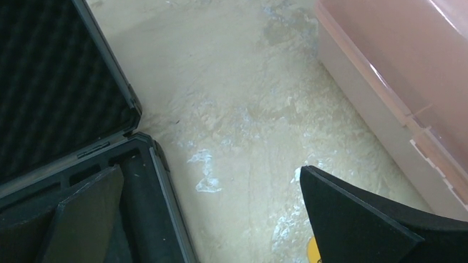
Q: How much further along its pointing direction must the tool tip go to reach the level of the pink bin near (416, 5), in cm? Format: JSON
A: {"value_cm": 12.8}
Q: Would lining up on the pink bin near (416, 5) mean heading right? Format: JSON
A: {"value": true}
